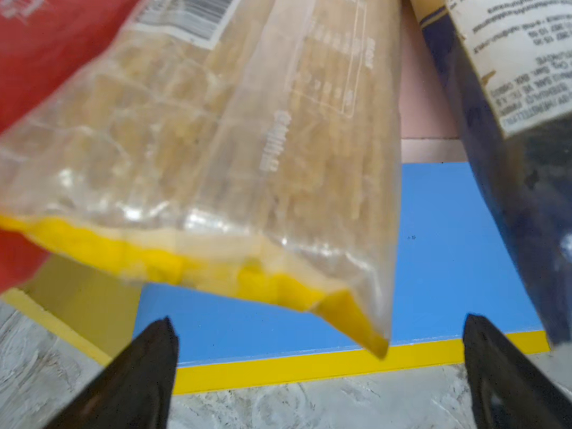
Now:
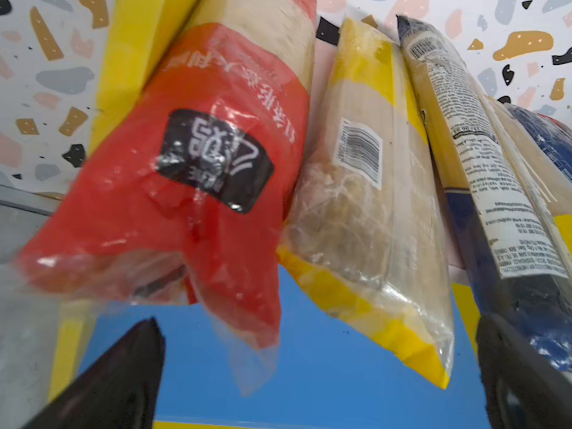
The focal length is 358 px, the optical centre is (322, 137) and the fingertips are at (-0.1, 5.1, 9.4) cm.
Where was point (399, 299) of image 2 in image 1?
[228, 234]
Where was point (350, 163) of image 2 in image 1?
[152, 21]
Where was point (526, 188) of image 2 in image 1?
out of view
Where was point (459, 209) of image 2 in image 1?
[439, 47]
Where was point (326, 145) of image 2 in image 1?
[133, 10]
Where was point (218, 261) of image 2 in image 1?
out of view
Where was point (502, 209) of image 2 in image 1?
[502, 17]
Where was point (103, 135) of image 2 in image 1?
out of view
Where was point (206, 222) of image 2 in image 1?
out of view
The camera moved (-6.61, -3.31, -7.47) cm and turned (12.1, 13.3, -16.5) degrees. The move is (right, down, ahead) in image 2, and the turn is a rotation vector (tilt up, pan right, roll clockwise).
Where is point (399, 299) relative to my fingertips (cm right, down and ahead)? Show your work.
In image 1: (228, 234)
Lens distortion: small
Corrected for the turn = (228, 234) rotated by (-12.1, -13.3, 16.5) degrees = (78, 285)
Shift in x = 78 - 399 = -321 px
Pixels from centre = 78 - 322 = -244 px
Depth = (focal length * move right - pixels from centre * move ahead) / shift = (358 * (-6.61) - (-244) * (-7.47)) / (-321) = (-2366.38 - 1822.68) / (-321) = -4189.06 / (-321) = 13.1 cm
Right of the camera ≈ 2.8 cm
Down from the camera ≈ 5.5 cm
From the fingertips = (right, down, depth) - fingertips = (2.8, 5.5, 13.1) - (-0.1, 5.1, 9.4) = (2.9, 0.4, 3.7) cm
Between the fingers? no
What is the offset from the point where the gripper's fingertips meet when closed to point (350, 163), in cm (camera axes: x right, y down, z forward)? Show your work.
In image 1: (152, 21)
Lens distortion: small
Corrected for the turn = (152, 21) rotated by (-12.1, -13.3, 16.5) degrees = (87, 31)
Shift in x = 87 - 350 = -263 px
Pixels from centre = 87 - 322 = -235 px
Depth = (focal length * move right - pixels from centre * move ahead) / shift = (358 * (-6.61) - (-235) * (-7.47)) / (-263) = (-2366.38 - 1755.45) / (-263) = -4121.83 / (-263) = 15.7 cm
Right of the camera = (x - centre x) * depth / focal length = (350 - 322) * 15.7 / 358 = 1.2 cm
Down from the camera = (y - centre y) * depth / focal length = (163 - 137) * 15.7 / 358 = 1.1 cm
From the fingertips = (right, down, depth) - fingertips = (1.2, 1.1, 15.7) - (-0.1, 5.1, 9.4) = (1.3, -4.0, 6.3) cm
Between the fingers? no
